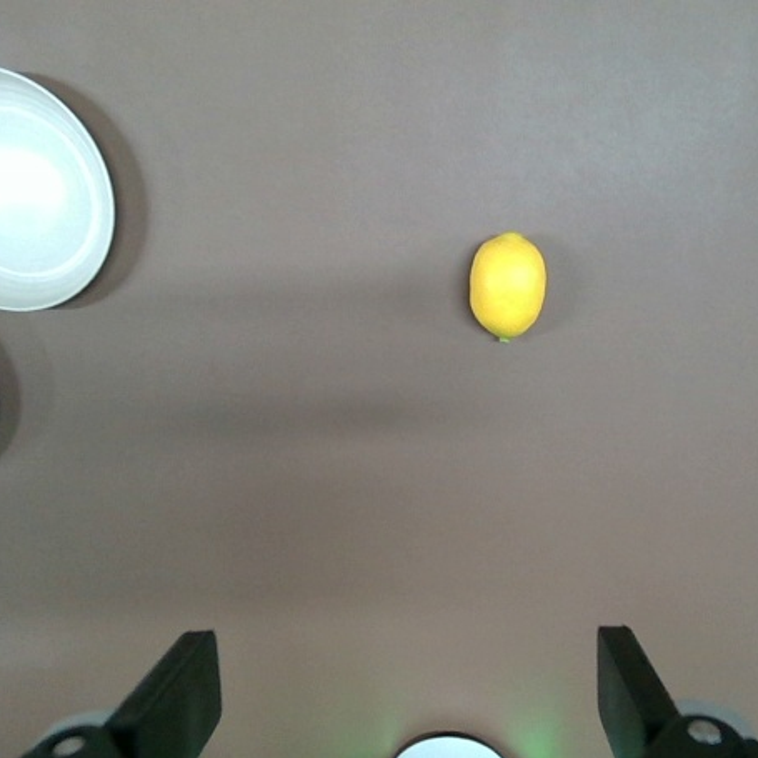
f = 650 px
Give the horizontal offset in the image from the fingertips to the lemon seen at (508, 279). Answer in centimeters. Right by 6.0cm.
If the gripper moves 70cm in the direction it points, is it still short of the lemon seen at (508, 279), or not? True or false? False.
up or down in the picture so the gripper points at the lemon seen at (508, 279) Up.
